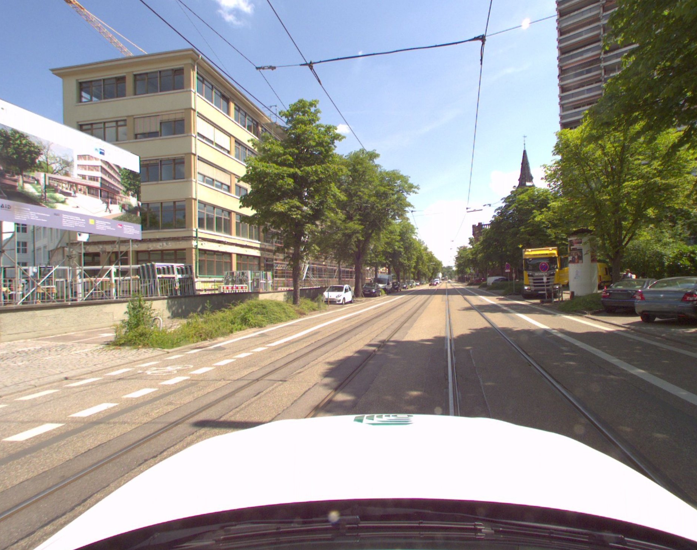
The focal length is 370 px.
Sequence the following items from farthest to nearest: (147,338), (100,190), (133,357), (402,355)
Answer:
1. (100,190)
2. (147,338)
3. (133,357)
4. (402,355)

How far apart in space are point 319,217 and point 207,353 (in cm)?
1175

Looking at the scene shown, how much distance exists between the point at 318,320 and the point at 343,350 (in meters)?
7.43

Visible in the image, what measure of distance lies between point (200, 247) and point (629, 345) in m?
31.9

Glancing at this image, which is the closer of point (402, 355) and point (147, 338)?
point (402, 355)

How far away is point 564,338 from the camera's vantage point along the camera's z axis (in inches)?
351

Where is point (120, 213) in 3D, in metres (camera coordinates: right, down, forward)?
(-8.85, -2.35, 15.16)

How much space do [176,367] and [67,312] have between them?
7.47 meters

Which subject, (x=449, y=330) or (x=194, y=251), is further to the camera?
(x=194, y=251)

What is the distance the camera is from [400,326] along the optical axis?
12311mm

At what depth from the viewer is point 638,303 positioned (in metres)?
10.9

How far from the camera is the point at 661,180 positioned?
47.2ft

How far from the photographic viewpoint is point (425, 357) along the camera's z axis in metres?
7.06

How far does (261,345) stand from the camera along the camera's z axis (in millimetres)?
9669

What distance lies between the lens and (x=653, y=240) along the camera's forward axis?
72.9 ft

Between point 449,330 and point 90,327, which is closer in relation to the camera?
point 449,330

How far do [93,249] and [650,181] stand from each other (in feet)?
134

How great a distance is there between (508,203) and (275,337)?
3489 cm

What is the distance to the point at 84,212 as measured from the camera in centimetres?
1376

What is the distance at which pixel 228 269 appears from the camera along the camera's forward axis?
37985 mm

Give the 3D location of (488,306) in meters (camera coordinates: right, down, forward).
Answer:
(7.92, 1.75, 19.94)

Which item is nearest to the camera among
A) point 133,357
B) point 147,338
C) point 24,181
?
point 133,357

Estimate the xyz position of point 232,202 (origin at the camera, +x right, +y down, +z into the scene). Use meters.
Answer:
(-11.49, -7.15, 37.97)
